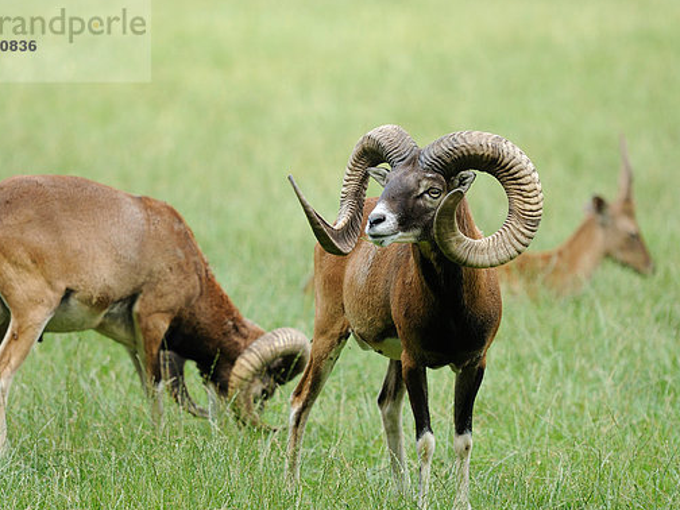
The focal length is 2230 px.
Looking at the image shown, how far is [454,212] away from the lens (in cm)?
1012

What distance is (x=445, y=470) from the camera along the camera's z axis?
12.1 metres

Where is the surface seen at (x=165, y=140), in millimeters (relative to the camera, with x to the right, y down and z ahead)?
(-2762, -1802, 35294)

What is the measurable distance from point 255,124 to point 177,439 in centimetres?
2531

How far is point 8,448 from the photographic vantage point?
12.9 metres

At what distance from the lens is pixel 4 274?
45.7ft

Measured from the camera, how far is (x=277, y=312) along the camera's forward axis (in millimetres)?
19442

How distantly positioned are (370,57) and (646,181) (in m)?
14.4

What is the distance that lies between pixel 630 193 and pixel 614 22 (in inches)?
1041

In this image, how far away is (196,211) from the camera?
90.5 feet

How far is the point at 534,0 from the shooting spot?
5487 centimetres

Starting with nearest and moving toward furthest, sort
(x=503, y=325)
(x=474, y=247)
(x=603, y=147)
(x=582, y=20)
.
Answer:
(x=474, y=247) < (x=503, y=325) < (x=603, y=147) < (x=582, y=20)

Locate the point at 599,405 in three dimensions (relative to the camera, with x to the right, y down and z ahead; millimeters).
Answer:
(1762, 1021, 15133)

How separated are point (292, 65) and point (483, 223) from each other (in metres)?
19.0

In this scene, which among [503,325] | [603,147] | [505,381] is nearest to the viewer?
[505,381]

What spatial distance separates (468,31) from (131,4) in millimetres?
7827

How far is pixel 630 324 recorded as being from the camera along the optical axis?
18582mm

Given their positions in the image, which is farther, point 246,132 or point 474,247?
point 246,132

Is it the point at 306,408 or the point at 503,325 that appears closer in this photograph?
the point at 306,408

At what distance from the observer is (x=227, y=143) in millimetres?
35538

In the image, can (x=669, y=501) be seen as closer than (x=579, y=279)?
Yes

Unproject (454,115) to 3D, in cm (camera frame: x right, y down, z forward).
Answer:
(195, -239, 3811)

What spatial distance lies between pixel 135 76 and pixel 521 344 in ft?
85.8
